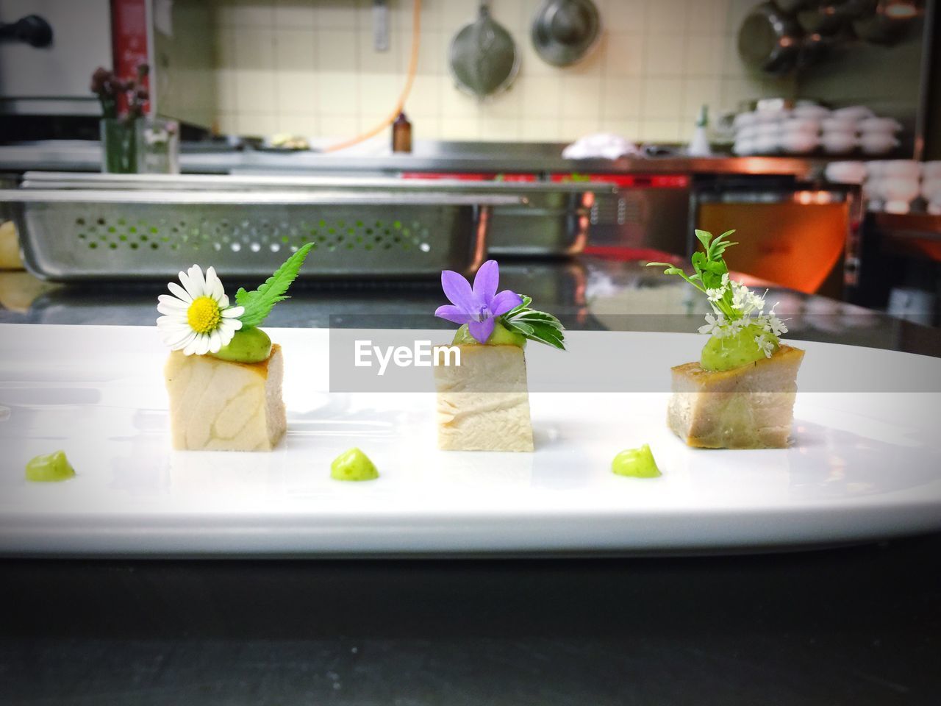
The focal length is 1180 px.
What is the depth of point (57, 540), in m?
0.483
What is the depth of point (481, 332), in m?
0.589
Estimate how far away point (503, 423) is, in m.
0.581
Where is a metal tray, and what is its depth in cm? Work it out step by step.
Location: (508, 224)
Opposite edges: (29, 172), (617, 191)
Size in the image = √((617 − 29)² + (191 − 172)²) = 588 px
True size ≈ 51.0 cm
Distance from the camera = focal length × true size ÷ size in the image = 1180 × 51.0 ÷ 588 = 102.3 cm
